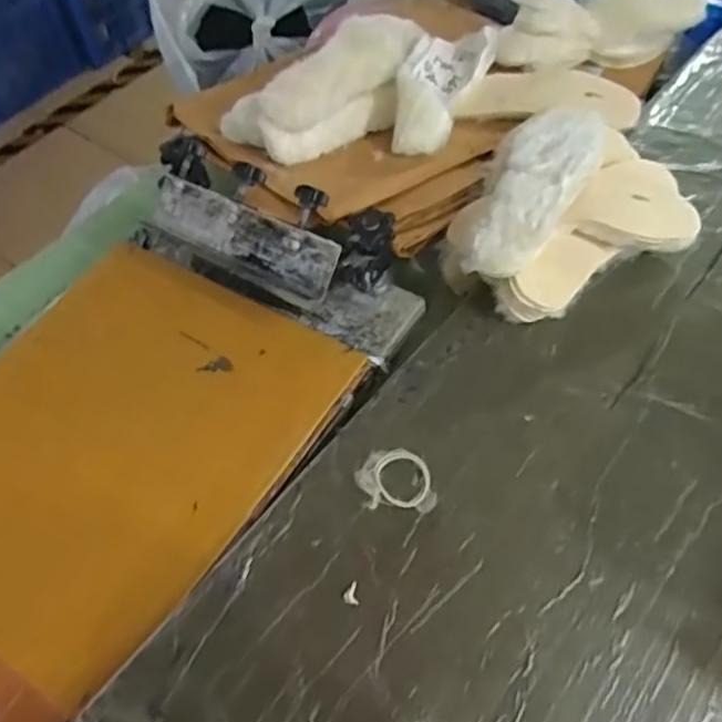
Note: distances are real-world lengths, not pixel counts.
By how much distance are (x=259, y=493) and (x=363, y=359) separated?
169mm

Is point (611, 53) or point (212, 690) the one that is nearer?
point (212, 690)

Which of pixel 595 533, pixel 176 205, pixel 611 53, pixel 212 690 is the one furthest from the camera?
pixel 611 53

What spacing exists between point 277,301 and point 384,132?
259 mm

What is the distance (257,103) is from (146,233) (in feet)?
0.658

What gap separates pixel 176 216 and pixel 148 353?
0.159 meters

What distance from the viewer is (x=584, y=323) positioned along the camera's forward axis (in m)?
0.673

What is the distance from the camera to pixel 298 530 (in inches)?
22.06

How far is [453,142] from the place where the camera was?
78.1cm

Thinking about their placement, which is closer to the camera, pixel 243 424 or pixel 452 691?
pixel 452 691

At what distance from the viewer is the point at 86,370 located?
690 millimetres

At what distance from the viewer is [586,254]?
67.5 centimetres

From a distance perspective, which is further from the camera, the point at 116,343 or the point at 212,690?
the point at 116,343

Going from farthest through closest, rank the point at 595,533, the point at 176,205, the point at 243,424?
the point at 176,205, the point at 243,424, the point at 595,533

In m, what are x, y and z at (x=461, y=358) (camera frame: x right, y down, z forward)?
(0.101, -0.003, 0.655)

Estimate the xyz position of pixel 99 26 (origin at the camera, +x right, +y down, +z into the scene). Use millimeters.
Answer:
(-881, -1126, 2203)

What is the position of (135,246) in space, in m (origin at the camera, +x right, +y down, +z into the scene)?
(-0.267, -0.135, 0.772)

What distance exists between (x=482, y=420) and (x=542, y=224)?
0.204 metres

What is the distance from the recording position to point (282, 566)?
1.791ft

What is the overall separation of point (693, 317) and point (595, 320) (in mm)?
105

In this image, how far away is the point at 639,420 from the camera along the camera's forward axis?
61.6 centimetres

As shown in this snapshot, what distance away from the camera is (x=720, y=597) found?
52.3 centimetres

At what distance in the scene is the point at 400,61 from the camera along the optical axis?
820 millimetres
